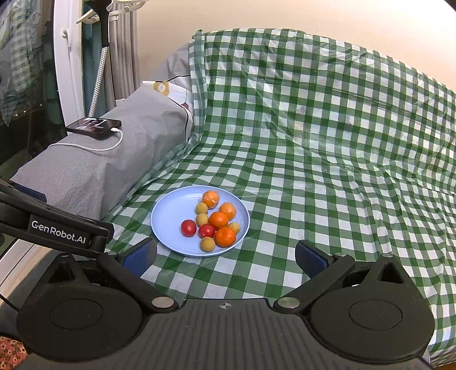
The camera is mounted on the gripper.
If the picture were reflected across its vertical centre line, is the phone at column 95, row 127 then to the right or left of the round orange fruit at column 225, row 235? Right
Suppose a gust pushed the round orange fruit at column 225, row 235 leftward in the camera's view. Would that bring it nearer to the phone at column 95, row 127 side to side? Yes
